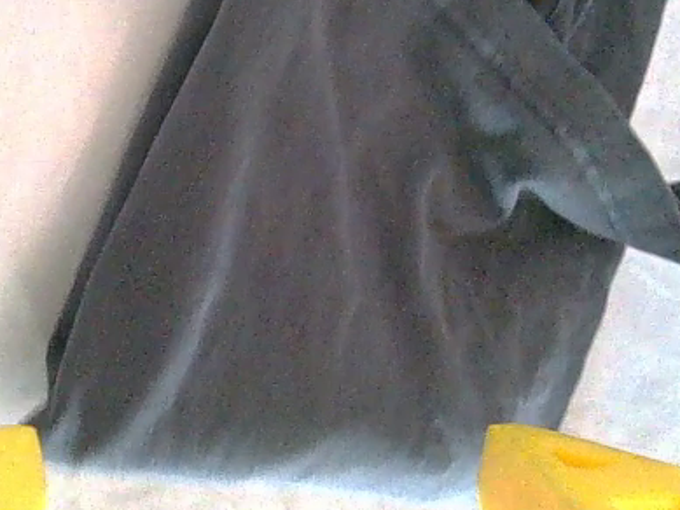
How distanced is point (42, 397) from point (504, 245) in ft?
0.581

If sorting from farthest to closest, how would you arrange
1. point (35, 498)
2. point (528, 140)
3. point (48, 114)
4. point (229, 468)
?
1. point (528, 140)
2. point (229, 468)
3. point (48, 114)
4. point (35, 498)

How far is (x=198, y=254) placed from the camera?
17.6 cm

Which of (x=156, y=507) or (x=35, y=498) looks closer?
(x=35, y=498)

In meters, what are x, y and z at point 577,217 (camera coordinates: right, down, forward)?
(0.087, -0.014, 0.265)

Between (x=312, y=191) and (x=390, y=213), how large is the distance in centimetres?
3.7

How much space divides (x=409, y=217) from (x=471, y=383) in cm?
6.8

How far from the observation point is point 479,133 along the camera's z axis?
242 millimetres

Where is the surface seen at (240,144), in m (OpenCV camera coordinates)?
(-0.027, -0.030, 0.182)

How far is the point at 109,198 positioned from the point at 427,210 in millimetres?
109

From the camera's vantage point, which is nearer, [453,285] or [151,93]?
[151,93]

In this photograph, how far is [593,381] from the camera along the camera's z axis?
1.342 ft

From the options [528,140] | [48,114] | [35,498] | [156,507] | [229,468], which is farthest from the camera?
[528,140]

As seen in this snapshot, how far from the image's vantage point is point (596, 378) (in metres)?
0.412

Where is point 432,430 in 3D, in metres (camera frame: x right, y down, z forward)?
(0.031, 0.059, 0.243)

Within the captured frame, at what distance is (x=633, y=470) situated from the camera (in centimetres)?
8.1

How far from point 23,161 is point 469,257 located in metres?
0.164

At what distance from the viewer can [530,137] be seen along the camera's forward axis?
24.1 centimetres

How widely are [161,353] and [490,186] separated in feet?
0.446

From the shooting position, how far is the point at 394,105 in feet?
0.745

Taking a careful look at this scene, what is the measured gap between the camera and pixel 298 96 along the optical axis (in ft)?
0.638

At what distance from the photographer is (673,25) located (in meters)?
0.394

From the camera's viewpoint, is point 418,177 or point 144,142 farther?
point 418,177
